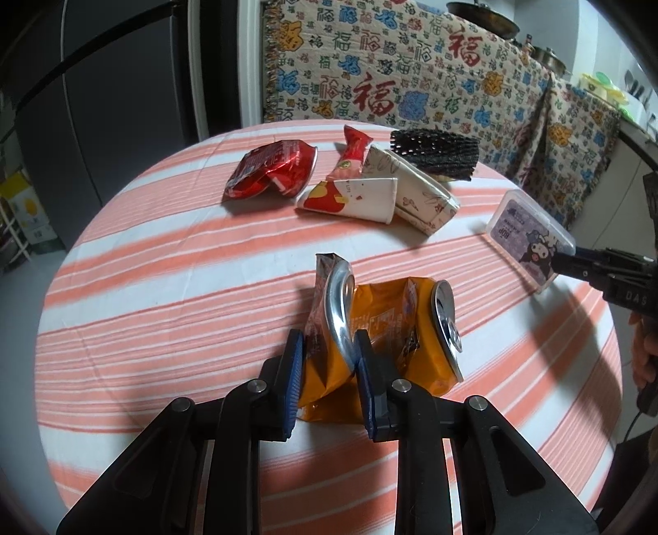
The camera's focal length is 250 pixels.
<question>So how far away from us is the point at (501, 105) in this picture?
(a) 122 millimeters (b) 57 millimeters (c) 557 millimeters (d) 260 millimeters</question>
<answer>(c) 557 millimeters</answer>
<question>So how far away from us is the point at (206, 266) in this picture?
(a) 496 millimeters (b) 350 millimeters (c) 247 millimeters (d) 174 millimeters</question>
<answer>(d) 174 millimeters</answer>
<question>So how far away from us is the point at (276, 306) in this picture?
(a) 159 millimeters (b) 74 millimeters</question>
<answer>(a) 159 millimeters</answer>
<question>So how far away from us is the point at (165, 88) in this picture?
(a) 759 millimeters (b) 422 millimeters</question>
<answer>(b) 422 millimeters</answer>
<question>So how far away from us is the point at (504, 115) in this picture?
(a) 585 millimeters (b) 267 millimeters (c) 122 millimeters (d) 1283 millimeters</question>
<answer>(a) 585 millimeters</answer>
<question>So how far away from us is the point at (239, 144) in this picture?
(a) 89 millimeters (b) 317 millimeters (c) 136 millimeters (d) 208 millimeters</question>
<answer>(b) 317 millimeters</answer>
